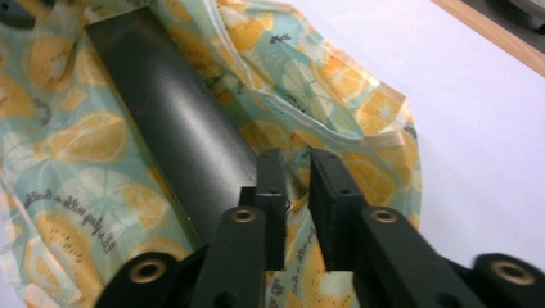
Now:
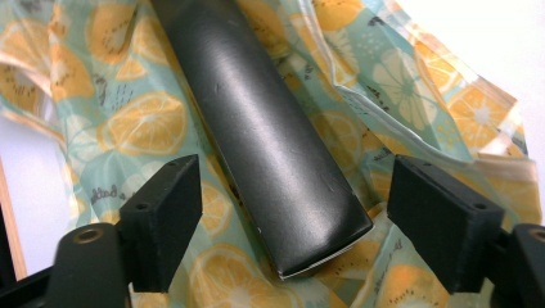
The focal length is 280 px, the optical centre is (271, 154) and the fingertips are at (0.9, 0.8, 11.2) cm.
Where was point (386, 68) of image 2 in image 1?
[290, 77]
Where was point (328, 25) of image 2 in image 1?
[241, 45]
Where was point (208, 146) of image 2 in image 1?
[150, 159]
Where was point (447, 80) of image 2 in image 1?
[358, 86]
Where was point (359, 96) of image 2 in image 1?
[274, 98]
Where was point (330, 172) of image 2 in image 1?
[251, 163]
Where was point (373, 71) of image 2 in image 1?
[282, 80]
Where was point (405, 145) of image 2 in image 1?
[316, 135]
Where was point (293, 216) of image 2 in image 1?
[219, 203]
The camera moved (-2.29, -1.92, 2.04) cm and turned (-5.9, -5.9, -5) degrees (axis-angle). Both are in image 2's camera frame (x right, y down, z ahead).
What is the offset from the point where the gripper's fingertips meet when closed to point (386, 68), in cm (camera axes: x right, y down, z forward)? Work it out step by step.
Match in image 1: (290, 77)
Lens distortion: small
Without the rotation = (290, 77) rotated by (5.9, 5.9, 5) degrees = (329, 47)
Disparity in x = 329 - 386 = -57 px
Pixels from centre = 329 - 271 = 58 px
Depth = (focal length * move right - pixels from centre * move ahead) / disparity = (280 * (-2.29) - 58 * 2.04) / (-57) = (-641.2 - 118.32) / (-57) = -759.52 / (-57) = 13.3 cm
Right of the camera = (x - centre x) * depth / focal length = (386 - 271) * 13.3 / 280 = 5.5 cm
Down from the camera = (y - centre y) * depth / focal length = (68 - 154) * 13.3 / 280 = -4.1 cm
Offset = (right, down, depth) - fingertips = (5.5, -4.1, 13.3) - (0.9, 0.8, 11.2) = (4.6, -4.9, 2.1) cm
Between the fingers? no
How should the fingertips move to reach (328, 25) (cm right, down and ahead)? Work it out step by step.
Match in image 1: (241, 45)
Lens distortion: small
Without the rotation = (241, 45) rotated by (5.9, 5.9, 5) degrees = (281, 10)
Disparity in x = 281 - 328 = -47 px
Pixels from centre = 281 - 271 = 10 px
Depth = (focal length * move right - pixels from centre * move ahead) / disparity = (280 * (-2.29) - 10 * 2.04) / (-47) = (-641.2 - 20.4) / (-47) = -661.6 / (-47) = 14.1 cm
Right of the camera = (x - centre x) * depth / focal length = (328 - 271) * 14.1 / 280 = 2.9 cm
Down from the camera = (y - centre y) * depth / focal length = (25 - 154) * 14.1 / 280 = -6.5 cm
Offset = (right, down, depth) - fingertips = (2.9, -6.5, 14.1) - (0.9, 0.8, 11.2) = (2.0, -7.3, 2.9) cm
Between the fingers? no
